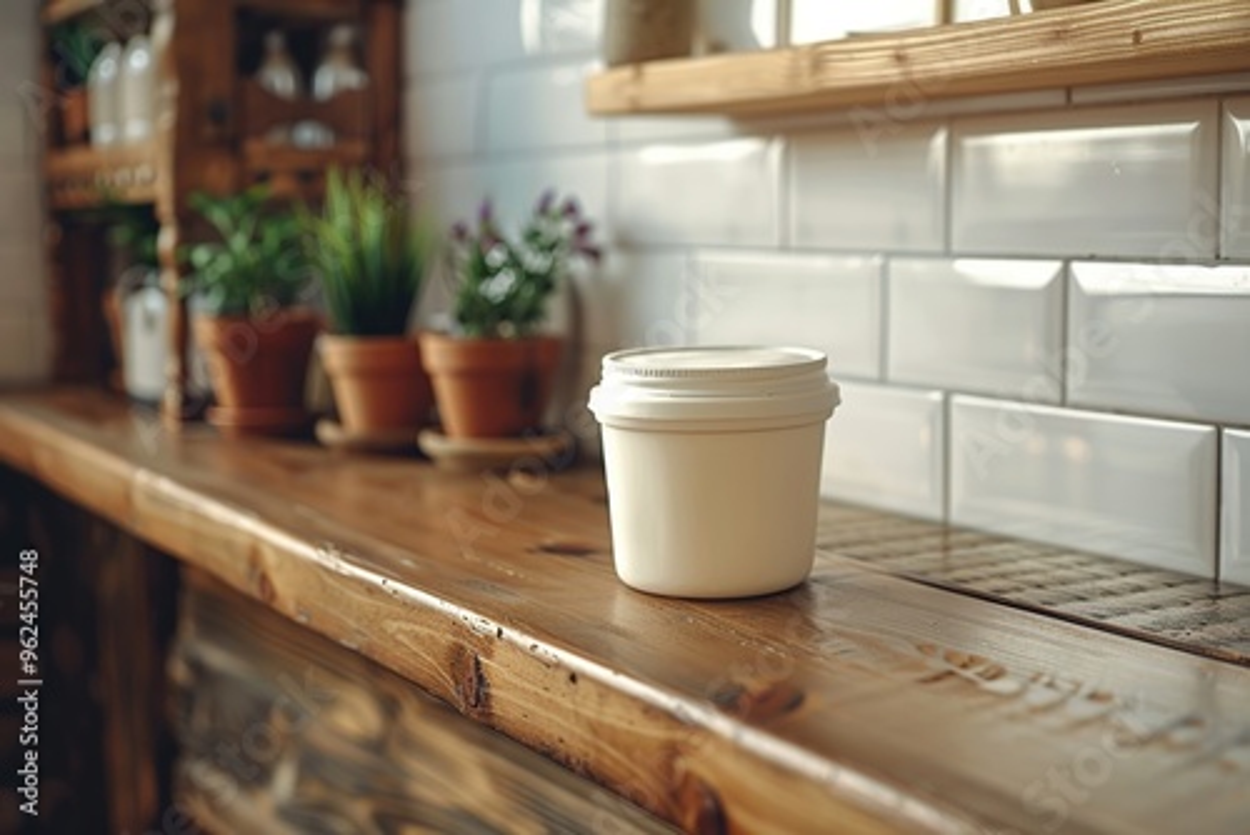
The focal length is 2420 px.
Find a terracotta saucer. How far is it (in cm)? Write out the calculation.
Location: (498, 451)
Endpoints: (421, 448), (568, 451)
Apparent size = √((568 − 421)² + (451 − 448)²) = 147 px
True size ≈ 10.5 cm
Distance = focal length × true size ÷ apparent size = 2420 × 10.5 ÷ 147 = 172.9 cm
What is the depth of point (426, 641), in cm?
135.2
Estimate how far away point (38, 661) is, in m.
2.259
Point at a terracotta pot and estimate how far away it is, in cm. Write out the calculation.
Location: (491, 383)
Endpoints: (431, 378), (553, 383)
Apparent size = √((553 − 431)² + (383 − 378)²) = 122 px
True size ≈ 8.8 cm
Distance = focal length × true size ÷ apparent size = 2420 × 8.8 ÷ 122 = 174.6 cm
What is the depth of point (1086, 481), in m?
1.452
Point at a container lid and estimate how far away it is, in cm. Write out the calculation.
Location: (713, 383)
Endpoints: (591, 391), (833, 383)
Apparent size = √((833 − 591)² + (391 − 383)²) = 242 px
True size ≈ 13.4 cm
Distance = focal length × true size ÷ apparent size = 2420 × 13.4 ÷ 242 = 134.0 cm
